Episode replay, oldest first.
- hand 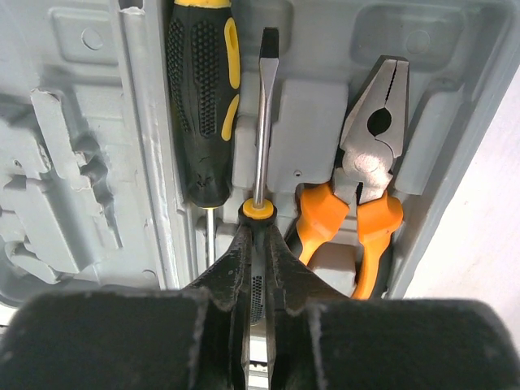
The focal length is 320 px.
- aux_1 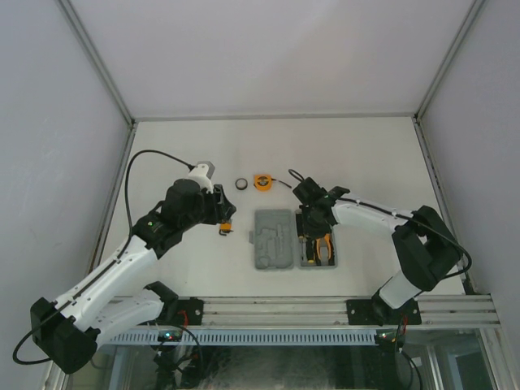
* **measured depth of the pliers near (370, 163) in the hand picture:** 4.7 inches.
